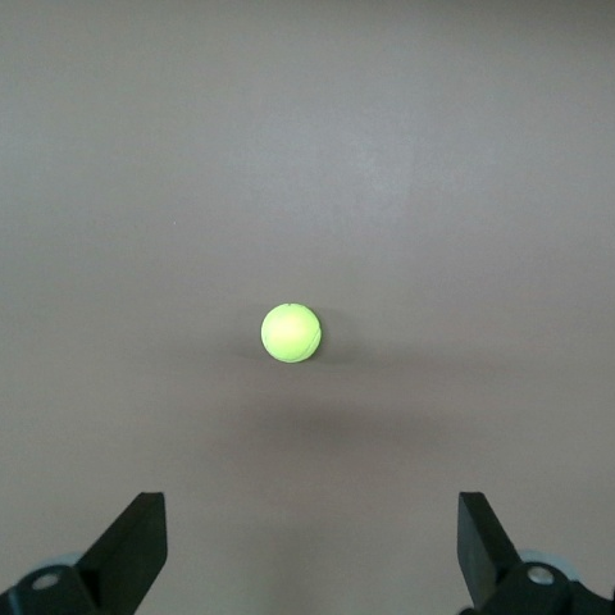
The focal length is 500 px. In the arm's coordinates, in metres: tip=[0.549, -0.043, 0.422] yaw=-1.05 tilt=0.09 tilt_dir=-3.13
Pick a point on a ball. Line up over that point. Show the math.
Ball: at (291, 333)
Where the gripper would land: (352, 306)
Error right in the image ≈ -0.064 m
Error up in the image ≈ -0.022 m
Image right, in the arm's axes = (cos(yaw), sin(yaw)) = (cos(-1.05), sin(-1.05)) = (0.498, -0.867)
Image up, in the arm's axes = (-sin(yaw), cos(yaw)) = (0.867, 0.498)
Move = error right × image right + error up × image up = -0.064 × (0.498, -0.867) + (-0.022) × (0.867, 0.498) = (-0.051, 0.045) m
New position = tip + move = (0.549, -0.043) + (-0.051, 0.045) = (0.498, 0.002) m
Distance to move = √((-0.051)² + 0.045²) = 0.068 m
Lined up to begin with (within 0.02 m)? 0.068 ≥ 0.02, so no
